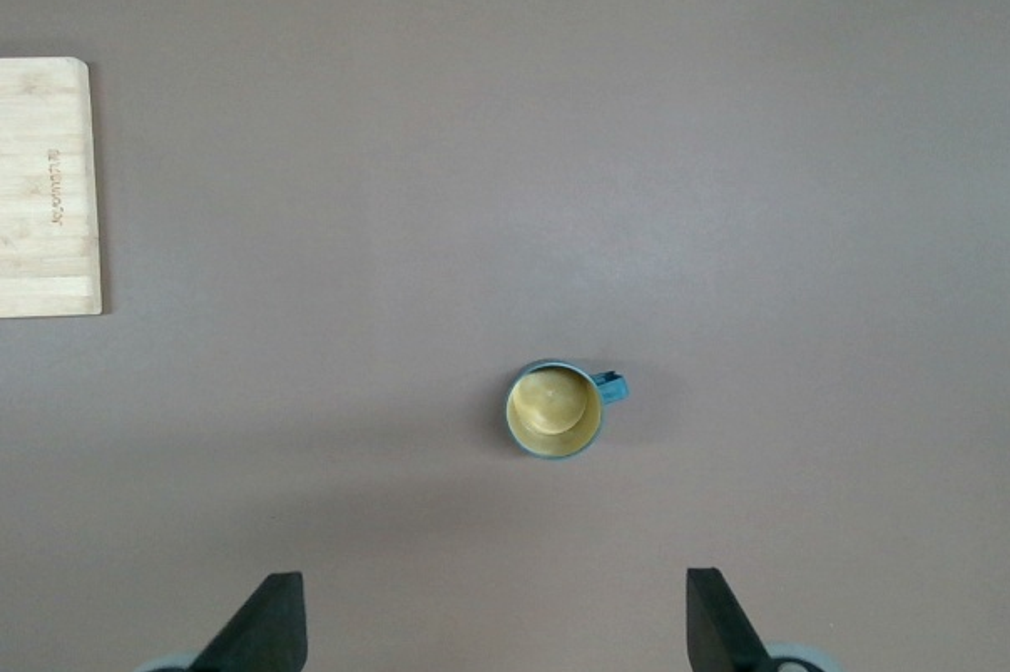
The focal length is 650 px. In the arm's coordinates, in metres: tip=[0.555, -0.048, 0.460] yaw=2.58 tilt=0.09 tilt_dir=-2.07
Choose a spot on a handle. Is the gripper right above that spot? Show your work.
Handle: at (611, 383)
Where the gripper would land: (526, 393)
Error right in the picture ≈ 0.078 m
Error up in the picture ≈ 0.009 m
Picture right, in the arm's axes = (cos(yaw), sin(yaw)) = (cos(2.58), sin(2.58)) = (-0.846, 0.533)
Picture up, in the arm's axes = (-sin(yaw), cos(yaw)) = (-0.533, -0.846)
Move = error right * picture right + error up * picture up = 0.078 * (-0.846, 0.533) + 0.009 * (-0.533, -0.846) = (-0.071, 0.034) m
New position = tip + move = (0.555, -0.048) + (-0.071, 0.034) = (0.484, -0.014) m
Distance to move = sqrt((-0.071)^2 + 0.034^2) = 0.079 m
Lined up (within 0.02 m)? 0.079 >= 0.02, so no
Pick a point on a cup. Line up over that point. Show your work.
Cup: at (556, 400)
Where the gripper would land: (526, 393)
Error right in the picture ≈ 0.028 m
Error up in the picture ≈ -0.007 m
Picture right, in the arm's axes = (cos(yaw), sin(yaw)) = (cos(2.58), sin(2.58)) = (-0.846, 0.533)
Picture up, in the arm's axes = (-sin(yaw), cos(yaw)) = (-0.533, -0.846)
Move = error right * picture right + error up * picture up = 0.028 * (-0.846, 0.533) + (-0.007) * (-0.533, -0.846) = (-0.020, 0.021) m
New position = tip + move = (0.555, -0.048) + (-0.020, 0.021) = (0.535, -0.027) m
Distance to move = sqrt((-0.020)^2 + 0.021^2) = 0.029 m
Lined up before moving (within 0.02 m)? 0.029 >= 0.02, so no
